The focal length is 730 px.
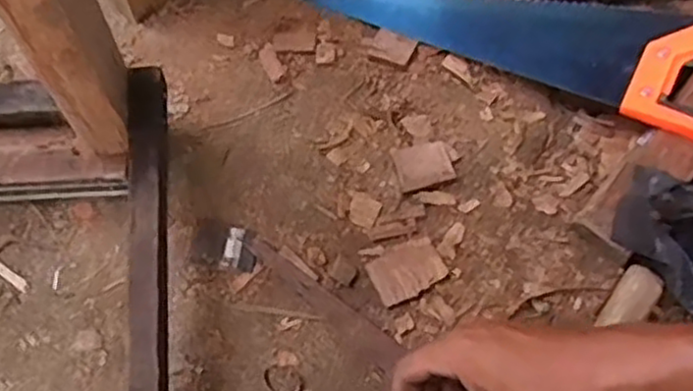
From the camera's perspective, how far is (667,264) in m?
0.51

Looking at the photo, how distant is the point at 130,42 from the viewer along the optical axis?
25.86 inches

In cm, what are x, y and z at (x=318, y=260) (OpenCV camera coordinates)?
(-2.3, 5.3, 58.8)

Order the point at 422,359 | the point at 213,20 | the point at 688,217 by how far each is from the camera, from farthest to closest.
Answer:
1. the point at 213,20
2. the point at 688,217
3. the point at 422,359

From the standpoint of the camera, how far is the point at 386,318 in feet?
1.87

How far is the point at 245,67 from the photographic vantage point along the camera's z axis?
648mm

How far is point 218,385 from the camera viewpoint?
1.814ft

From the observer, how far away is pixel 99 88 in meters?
0.48

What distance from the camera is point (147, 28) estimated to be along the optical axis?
65.8 centimetres

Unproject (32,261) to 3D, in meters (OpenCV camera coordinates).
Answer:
(-0.253, 0.054, 0.588)

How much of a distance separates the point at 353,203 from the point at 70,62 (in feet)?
0.83

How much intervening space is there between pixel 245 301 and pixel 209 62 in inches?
8.66

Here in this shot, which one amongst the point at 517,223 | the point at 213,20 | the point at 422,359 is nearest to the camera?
the point at 422,359

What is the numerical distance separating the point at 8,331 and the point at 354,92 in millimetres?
343

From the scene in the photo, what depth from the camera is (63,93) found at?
18.87 inches

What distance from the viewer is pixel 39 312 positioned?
1.877 feet

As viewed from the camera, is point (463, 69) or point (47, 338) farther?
point (463, 69)

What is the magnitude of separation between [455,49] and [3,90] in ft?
1.28

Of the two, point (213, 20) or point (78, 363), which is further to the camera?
point (213, 20)

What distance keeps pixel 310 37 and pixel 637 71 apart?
0.920 ft

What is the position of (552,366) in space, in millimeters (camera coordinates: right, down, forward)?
(115, 96, 406)

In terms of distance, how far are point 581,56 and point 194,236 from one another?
349mm
